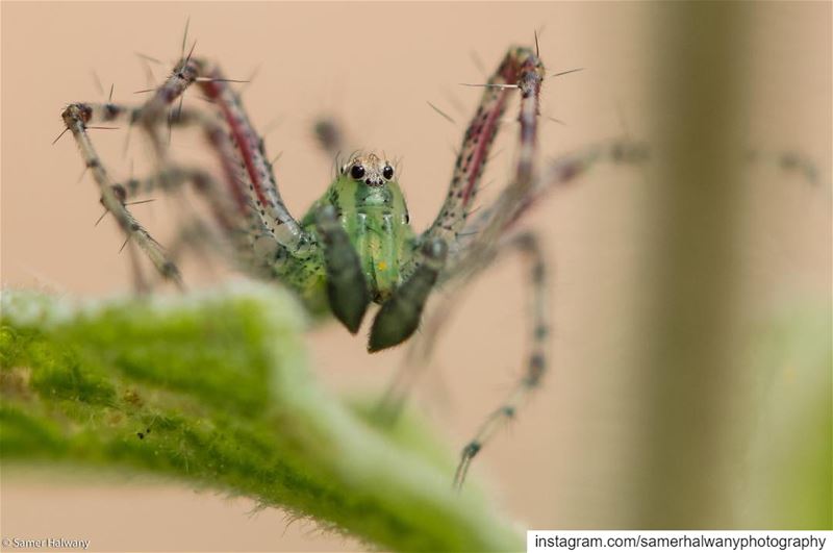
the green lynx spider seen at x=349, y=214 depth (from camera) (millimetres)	63
